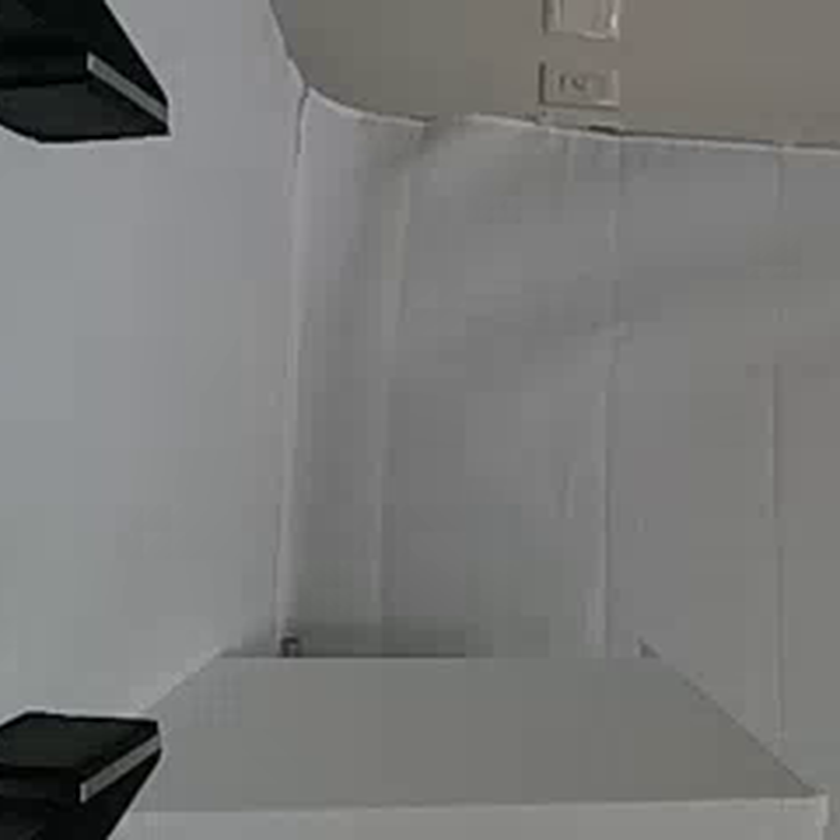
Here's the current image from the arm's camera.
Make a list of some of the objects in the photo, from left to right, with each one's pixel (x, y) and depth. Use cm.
white box: [253, 747]; 44.9 cm
white wall outlet: [561, 85]; 116.0 cm

